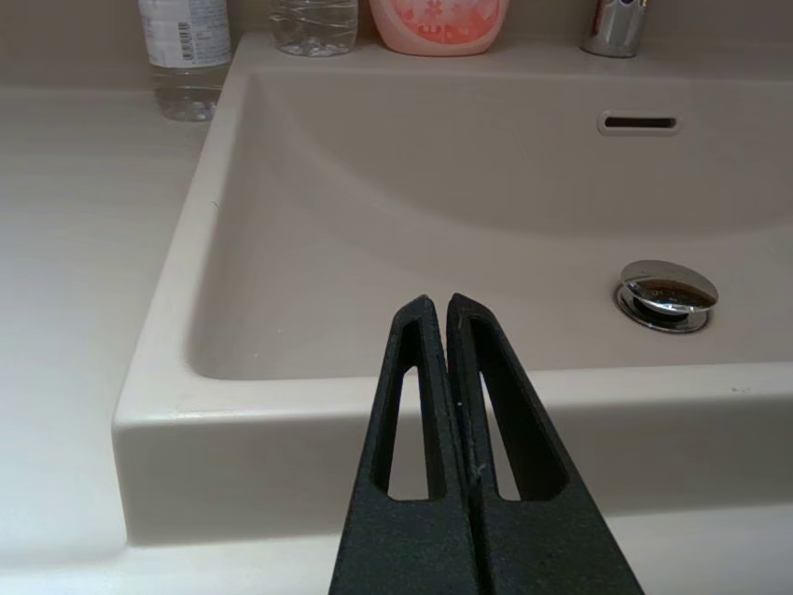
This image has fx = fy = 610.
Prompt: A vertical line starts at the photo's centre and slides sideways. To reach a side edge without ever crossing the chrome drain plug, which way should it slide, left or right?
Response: left

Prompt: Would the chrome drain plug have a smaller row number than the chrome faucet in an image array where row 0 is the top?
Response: no

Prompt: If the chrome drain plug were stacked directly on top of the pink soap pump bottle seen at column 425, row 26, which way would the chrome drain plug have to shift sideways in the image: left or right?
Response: left

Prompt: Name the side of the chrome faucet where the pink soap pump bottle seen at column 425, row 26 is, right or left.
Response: left

